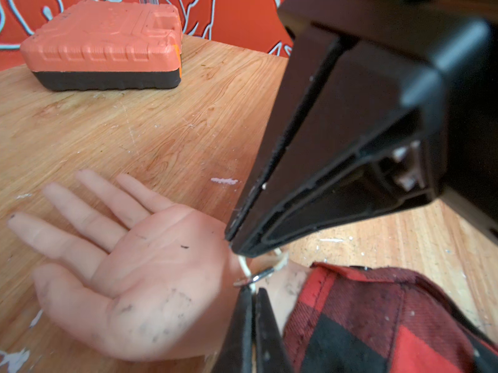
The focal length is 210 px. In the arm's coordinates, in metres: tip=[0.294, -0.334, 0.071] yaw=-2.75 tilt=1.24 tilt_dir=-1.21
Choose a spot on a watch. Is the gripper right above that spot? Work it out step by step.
Watch: at (256, 276)
Going straight down, the gripper lands at: (248, 328)
Gap right in the picture: about 0.001 m
Gap up in the picture: about 0.008 m
Picture right, in the arm's axes = (cos(yaw), sin(yaw)) = (cos(-2.75), sin(-2.75)) = (-0.924, -0.382)
Picture up, in the arm's axes = (-sin(yaw), cos(yaw)) = (0.382, -0.924)
Move = gap right * picture right + gap up * picture up = 0.001 * (-0.924, -0.382) + 0.008 * (0.382, -0.924) = (0.002, -0.008) m
New position = tip + move = (0.294, -0.334) + (0.002, -0.008) = (0.296, -0.342) m
Length of the move = sqrt(0.002^2 + (-0.008)^2) = 0.008 m
Lined up (within 0.02 m)? 0.008 < 0.02, so yes
